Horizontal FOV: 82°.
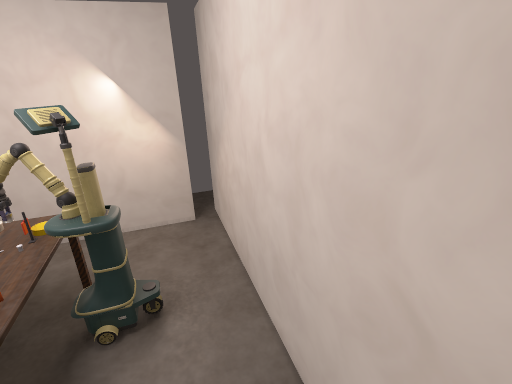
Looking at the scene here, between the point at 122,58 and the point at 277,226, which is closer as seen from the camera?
the point at 277,226

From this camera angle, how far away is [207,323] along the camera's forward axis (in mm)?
2246

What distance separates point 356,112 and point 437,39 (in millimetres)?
309

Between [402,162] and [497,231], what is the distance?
0.871 feet

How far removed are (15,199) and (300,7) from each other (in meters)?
3.566

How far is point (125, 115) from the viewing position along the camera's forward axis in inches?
129.63

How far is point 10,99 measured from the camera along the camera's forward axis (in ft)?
9.604

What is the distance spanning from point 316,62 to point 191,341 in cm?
195.7

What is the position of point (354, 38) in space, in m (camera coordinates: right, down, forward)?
(0.290, -0.452, 0.872)

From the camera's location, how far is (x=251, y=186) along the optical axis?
2.204m

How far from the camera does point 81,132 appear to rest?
3.212 meters

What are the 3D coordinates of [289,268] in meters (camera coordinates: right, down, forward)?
(0.192, 0.439, 1.698)

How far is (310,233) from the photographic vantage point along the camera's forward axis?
1.362 meters

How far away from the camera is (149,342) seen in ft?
6.907

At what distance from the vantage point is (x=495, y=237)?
1.885 ft

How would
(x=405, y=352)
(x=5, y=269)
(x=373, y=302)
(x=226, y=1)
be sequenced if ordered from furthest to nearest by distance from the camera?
(x=226, y=1) → (x=5, y=269) → (x=373, y=302) → (x=405, y=352)

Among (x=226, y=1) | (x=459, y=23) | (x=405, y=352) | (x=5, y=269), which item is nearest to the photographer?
(x=459, y=23)

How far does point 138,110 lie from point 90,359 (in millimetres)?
2440

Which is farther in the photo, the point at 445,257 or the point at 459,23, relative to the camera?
the point at 445,257

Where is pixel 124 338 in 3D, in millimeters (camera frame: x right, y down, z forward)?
(-954, 1063, 2149)

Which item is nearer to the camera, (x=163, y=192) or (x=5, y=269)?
(x=5, y=269)

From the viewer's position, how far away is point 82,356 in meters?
2.022

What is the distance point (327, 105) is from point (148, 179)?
297.9 cm
